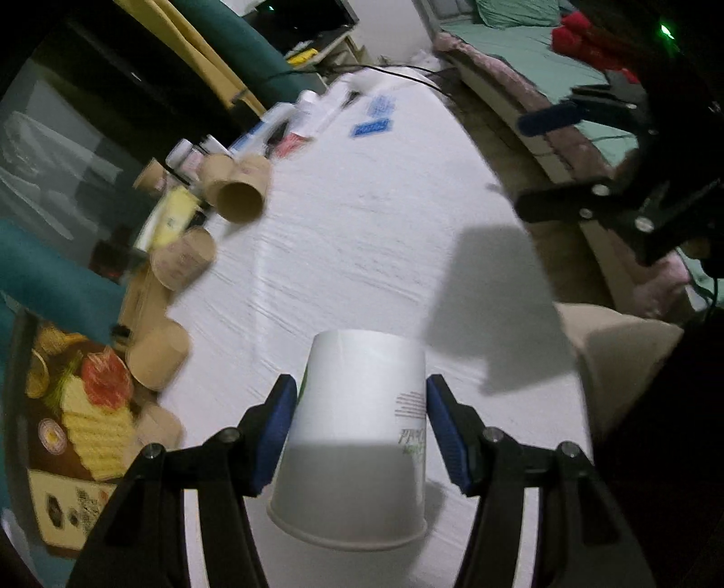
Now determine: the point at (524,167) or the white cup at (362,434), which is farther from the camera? The point at (524,167)
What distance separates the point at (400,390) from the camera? 99 mm
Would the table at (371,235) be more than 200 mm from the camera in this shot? Yes
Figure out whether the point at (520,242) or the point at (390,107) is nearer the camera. The point at (520,242)
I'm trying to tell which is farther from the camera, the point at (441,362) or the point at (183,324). The point at (183,324)
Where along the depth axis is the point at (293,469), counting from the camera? 85 mm
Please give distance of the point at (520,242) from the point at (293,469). 203 mm
